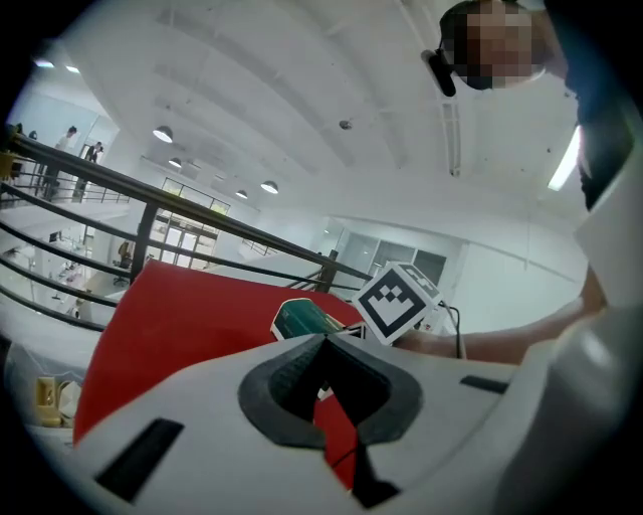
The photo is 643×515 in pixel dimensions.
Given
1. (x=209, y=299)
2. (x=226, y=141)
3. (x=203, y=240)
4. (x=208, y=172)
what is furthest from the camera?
(x=203, y=240)

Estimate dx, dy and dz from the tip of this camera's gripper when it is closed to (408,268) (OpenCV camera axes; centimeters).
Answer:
(9.2, -4.0, 5.4)

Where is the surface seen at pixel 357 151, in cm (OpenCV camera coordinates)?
(83.2, -260.0, 322.2)

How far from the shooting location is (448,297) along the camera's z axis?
10.193ft

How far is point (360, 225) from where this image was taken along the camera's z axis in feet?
16.975

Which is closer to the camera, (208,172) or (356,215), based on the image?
(356,215)

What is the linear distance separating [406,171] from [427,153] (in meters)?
0.625

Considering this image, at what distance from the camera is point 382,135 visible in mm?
2273

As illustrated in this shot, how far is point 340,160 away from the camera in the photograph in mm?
3731

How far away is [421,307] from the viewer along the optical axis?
0.414 feet

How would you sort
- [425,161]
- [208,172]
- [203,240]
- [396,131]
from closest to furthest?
[396,131] → [425,161] → [208,172] → [203,240]

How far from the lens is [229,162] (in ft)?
15.230

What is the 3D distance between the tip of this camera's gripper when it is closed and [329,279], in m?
1.398

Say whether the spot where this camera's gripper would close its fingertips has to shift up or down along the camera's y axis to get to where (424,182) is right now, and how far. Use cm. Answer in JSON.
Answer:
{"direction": "up", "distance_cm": 157.4}

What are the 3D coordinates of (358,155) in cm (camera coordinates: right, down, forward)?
(88.2, -257.6, 335.1)

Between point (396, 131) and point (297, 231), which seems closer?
point (396, 131)

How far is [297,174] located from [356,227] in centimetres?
284.0

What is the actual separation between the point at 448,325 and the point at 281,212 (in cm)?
583.1

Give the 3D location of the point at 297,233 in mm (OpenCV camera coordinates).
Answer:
(-813, -747, 4765)

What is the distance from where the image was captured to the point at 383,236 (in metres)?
4.812

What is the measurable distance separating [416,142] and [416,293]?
347.4 cm

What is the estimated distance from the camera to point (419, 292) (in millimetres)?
131

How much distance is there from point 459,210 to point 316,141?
3530 millimetres

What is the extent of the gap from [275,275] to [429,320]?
12.331ft

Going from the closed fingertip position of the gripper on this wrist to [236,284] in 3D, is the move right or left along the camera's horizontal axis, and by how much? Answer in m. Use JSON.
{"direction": "left", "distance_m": 0.416}

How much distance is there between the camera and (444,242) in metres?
3.522

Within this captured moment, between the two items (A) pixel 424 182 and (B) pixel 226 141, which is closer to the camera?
(A) pixel 424 182
